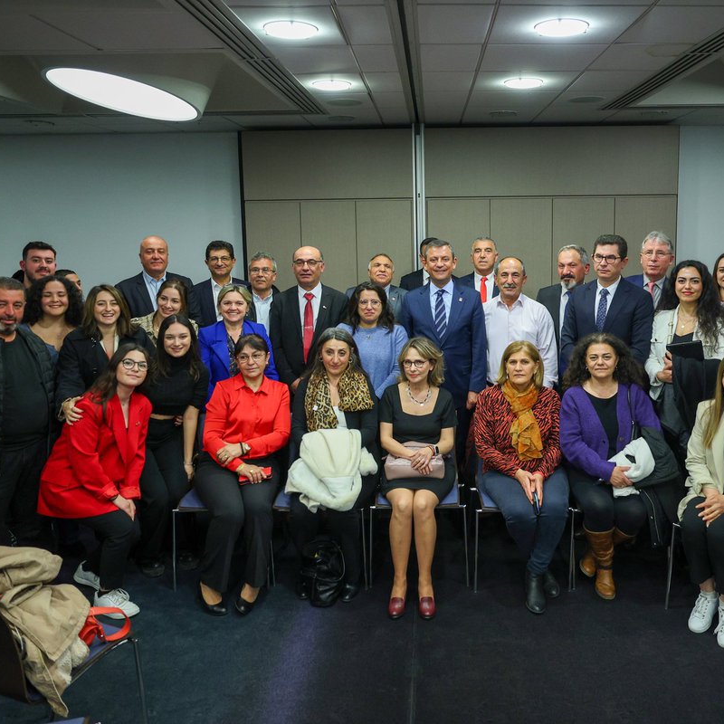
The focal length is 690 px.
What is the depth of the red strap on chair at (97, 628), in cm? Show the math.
Endpoints: (80, 630), (131, 630)
Physical span ≈ 18.1 cm
Span in pixels = 131 - 80 = 51 px
Depth = focal length × physical span / span in pixels = 690 × 18.1 / 51 = 244.9 cm
